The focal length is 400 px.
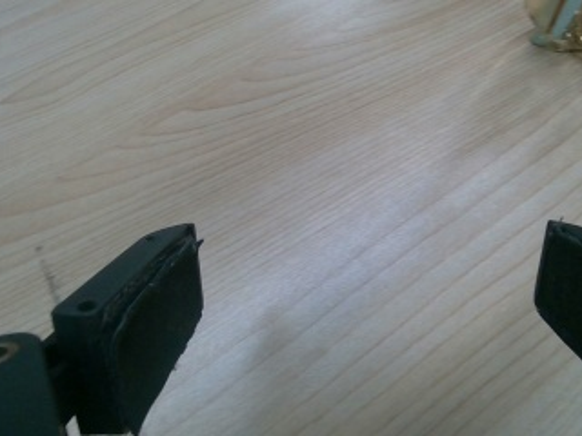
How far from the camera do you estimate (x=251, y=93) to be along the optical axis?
0.191 m

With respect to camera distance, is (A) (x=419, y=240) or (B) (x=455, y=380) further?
(A) (x=419, y=240)

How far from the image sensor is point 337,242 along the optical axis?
0.521 feet

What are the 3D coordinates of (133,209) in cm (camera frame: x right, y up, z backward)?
(-6.6, 0.3, -17.5)

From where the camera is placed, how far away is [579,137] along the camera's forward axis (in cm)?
16.4

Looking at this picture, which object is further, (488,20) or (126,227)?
(488,20)

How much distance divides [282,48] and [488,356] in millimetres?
167

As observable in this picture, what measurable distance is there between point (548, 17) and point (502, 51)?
0.028 m

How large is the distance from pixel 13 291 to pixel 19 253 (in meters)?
0.016

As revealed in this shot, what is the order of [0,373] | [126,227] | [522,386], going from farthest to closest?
[126,227] → [522,386] → [0,373]

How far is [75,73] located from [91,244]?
9.3cm

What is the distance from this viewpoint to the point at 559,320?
8.4 cm

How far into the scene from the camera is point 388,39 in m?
0.195

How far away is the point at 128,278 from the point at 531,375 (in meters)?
0.137

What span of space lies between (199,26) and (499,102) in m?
0.155

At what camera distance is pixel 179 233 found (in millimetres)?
90

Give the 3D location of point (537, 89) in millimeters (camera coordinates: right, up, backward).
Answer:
(116, 61, -175)

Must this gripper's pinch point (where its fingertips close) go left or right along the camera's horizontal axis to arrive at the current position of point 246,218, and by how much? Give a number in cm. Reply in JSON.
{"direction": "left", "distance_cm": 3.8}

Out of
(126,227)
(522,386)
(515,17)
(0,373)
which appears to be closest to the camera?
(0,373)

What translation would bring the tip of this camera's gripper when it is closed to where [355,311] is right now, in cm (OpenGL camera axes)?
(0.4, -2.8, -3.6)

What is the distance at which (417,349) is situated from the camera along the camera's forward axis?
0.460ft

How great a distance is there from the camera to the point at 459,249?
0.498ft

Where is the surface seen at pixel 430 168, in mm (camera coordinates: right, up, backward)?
(60, 22, -166)

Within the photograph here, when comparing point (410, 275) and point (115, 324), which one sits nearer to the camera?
point (115, 324)

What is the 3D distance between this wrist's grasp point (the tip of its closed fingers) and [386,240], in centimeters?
4.8

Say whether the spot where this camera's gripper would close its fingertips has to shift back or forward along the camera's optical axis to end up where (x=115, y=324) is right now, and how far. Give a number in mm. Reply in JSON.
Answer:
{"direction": "back", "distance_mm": 46}

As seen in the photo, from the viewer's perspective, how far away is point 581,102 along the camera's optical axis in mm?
170
